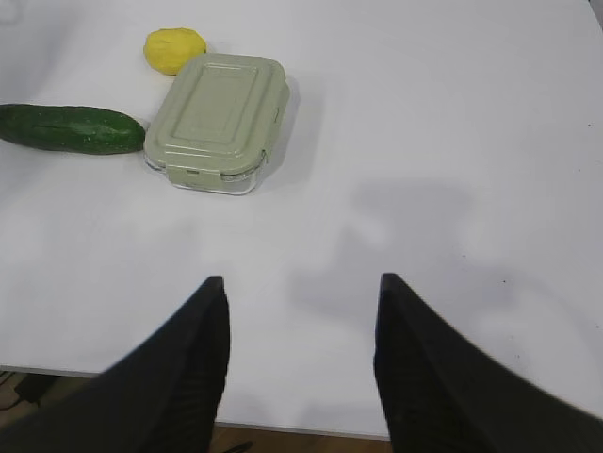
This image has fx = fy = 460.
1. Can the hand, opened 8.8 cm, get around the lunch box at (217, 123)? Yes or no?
No
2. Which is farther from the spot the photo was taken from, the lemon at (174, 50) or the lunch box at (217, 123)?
That's the lemon.
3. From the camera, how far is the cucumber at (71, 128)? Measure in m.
The cucumber at (71, 128) sits about 0.435 m away.
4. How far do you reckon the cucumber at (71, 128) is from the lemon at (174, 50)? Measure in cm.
I get 13.8 cm.
